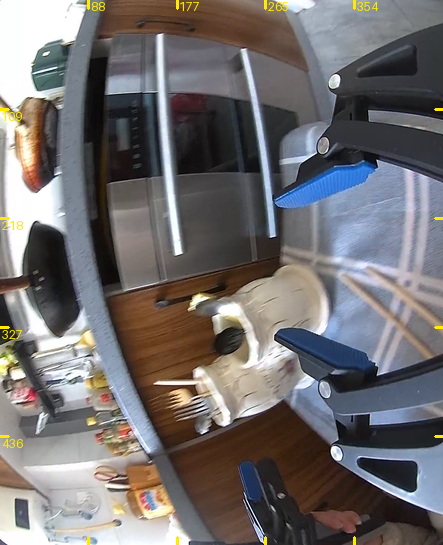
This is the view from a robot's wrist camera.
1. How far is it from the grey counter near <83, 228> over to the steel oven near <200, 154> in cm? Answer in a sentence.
The 3D distance between the grey counter near <83, 228> and the steel oven near <200, 154> comes to 26.7 centimetres.
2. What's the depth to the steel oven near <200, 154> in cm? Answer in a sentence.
The steel oven near <200, 154> appears at a camera distance of 42.6 centimetres.
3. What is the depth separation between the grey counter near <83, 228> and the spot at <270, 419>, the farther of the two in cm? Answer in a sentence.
Seen from the camera, the spot at <270, 419> lies further off than the grey counter near <83, 228> by about 26.6 centimetres.
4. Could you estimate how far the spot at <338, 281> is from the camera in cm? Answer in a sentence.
The camera sees the spot at <338, 281> at a depth of 24.0 centimetres.
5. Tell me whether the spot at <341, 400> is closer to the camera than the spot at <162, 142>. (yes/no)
Yes
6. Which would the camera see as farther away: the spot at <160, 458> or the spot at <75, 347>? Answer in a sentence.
In this photo, of the spot at <160, 458> and the spot at <75, 347>, the more distant one is the spot at <75, 347>.
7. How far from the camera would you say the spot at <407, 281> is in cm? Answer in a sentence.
The spot at <407, 281> is at a depth of 16.3 centimetres.
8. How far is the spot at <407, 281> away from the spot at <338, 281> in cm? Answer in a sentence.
The 3D distance between the spot at <407, 281> and the spot at <338, 281> comes to 8.6 centimetres.
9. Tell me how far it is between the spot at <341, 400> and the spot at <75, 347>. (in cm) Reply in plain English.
Straight-line distance, the spot at <341, 400> to the spot at <75, 347>: 107.1 centimetres.
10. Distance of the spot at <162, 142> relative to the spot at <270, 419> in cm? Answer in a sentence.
The 3D distance between the spot at <270, 419> and the spot at <162, 142> comes to 75.8 centimetres.
